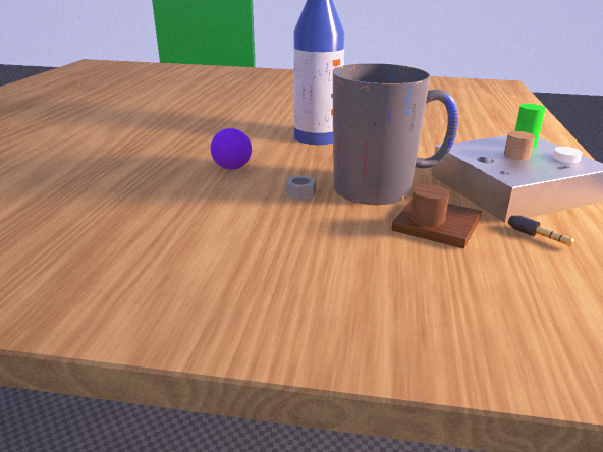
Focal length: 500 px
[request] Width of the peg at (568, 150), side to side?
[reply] ~0.024 meters
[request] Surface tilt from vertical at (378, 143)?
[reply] ~3 deg
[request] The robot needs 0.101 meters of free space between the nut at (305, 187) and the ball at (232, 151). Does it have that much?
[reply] nope
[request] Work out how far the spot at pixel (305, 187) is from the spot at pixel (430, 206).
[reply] ~0.121 meters
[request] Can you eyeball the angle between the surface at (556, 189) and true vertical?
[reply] ~0 deg
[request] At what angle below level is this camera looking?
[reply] ~29 deg
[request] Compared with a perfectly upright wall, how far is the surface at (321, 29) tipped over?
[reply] ~24 deg
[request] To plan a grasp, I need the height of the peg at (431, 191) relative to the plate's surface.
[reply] ~0.025 meters
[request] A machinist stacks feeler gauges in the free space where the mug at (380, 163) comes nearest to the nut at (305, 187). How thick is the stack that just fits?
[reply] ~0.018 meters
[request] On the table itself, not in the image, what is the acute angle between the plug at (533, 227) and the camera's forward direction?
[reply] ~42 deg
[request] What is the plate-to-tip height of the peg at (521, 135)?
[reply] ~0.020 meters
